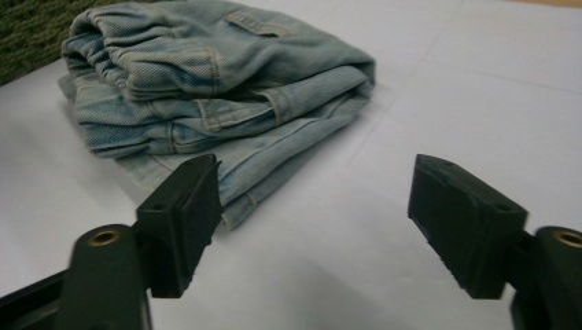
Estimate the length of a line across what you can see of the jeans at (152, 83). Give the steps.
Physical size ≈ 18.4 cm
Endpoints: (61, 51), (319, 143)
Size in the image = sqrt((319 - 61)^2 + (143 - 51)^2) = 274 px
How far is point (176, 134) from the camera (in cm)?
16.6
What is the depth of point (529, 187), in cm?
15.8
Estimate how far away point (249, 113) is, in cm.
16.5
